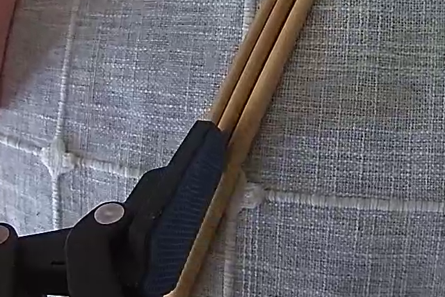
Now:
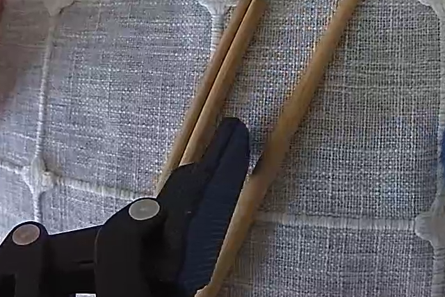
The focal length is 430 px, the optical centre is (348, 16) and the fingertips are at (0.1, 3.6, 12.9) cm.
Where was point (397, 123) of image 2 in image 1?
[428, 104]
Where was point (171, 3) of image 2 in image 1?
out of view
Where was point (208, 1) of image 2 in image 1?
out of view
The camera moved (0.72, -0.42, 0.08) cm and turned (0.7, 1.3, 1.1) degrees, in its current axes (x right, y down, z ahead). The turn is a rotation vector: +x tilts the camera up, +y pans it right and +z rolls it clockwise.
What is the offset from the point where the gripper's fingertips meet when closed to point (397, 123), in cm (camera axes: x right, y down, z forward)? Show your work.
In image 1: (428, 104)
Lens distortion: small
With the camera's turn undone = (428, 104) rotated by (-0.7, -1.3, -1.1) degrees = (420, 108)
Parallax in x = 420 - 397 = 23 px
Pixels from centre = 420 - 348 = 72 px
Depth = (focal length × move right - pixels from centre × move ahead) / parallax = (430 × 0.72 - 72 × 0.08) / 23 = (309.6 - 5.76) / 23 = 303.84 / 23 = 13.2 cm
Right of the camera = (x - centre x) × depth / focal length = (397 - 348) × 13.2 / 430 = 1.5 cm
Down from the camera = (y - centre y) × depth / focal length = (123 - 16) × 13.2 / 430 = 3.3 cm
From the fingertips = (right, down, depth) - fingertips = (1.5, 3.3, 13.2) - (0.1, 3.6, 12.9) = (1.4, -0.3, 0.3) cm
Between the fingers? yes
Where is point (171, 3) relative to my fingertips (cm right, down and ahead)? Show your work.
In image 1: out of view, so can't triangulate
Estimated depth ≈ 13.7 cm
Right of the camera ≈ -6.0 cm
Down from the camera ≈ -0.4 cm
From the fingertips = (right, down, depth) - fingertips = (-6.0, -0.4, 13.7) - (0.1, 3.6, 12.9) = (-6.1, -4.0, 0.8) cm
Between the fingers? no
